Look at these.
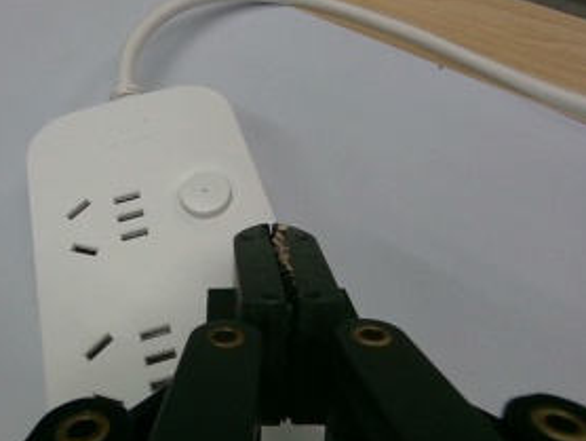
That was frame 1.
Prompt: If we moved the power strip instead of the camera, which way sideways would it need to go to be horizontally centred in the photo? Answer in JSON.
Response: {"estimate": "right"}

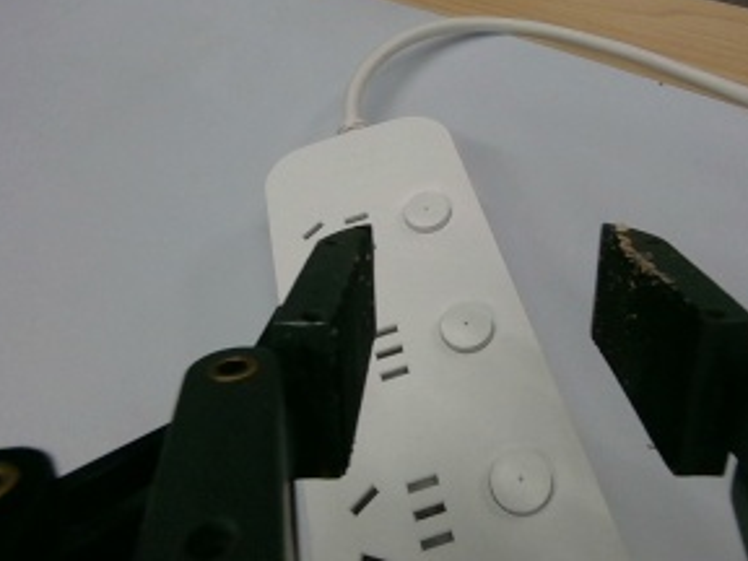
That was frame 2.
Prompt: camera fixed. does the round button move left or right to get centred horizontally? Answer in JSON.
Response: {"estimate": "left"}

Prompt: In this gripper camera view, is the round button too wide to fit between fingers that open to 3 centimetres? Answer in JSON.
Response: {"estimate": false}

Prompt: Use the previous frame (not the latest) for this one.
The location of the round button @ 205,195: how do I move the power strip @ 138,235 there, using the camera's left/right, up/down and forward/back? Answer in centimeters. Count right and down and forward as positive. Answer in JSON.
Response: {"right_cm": 1.8, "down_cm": -1.1, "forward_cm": 0.3}

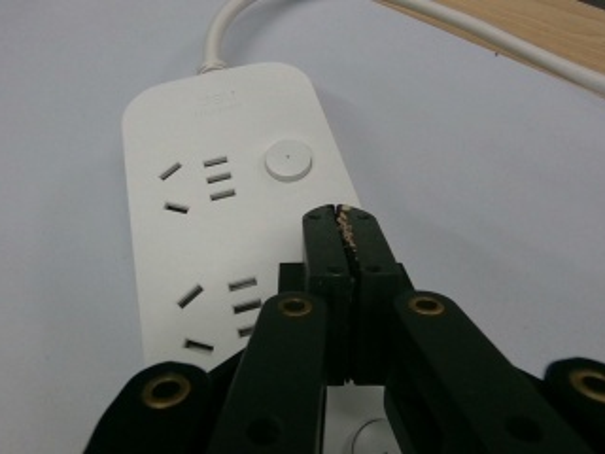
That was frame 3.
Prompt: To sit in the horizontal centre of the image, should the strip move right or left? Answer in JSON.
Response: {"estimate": "right"}

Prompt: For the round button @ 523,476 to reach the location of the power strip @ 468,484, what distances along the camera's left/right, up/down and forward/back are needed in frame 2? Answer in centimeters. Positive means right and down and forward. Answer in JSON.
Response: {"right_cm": -1.2, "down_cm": 0.2, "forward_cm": 0.2}

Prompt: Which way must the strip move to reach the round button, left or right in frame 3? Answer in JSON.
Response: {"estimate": "right"}

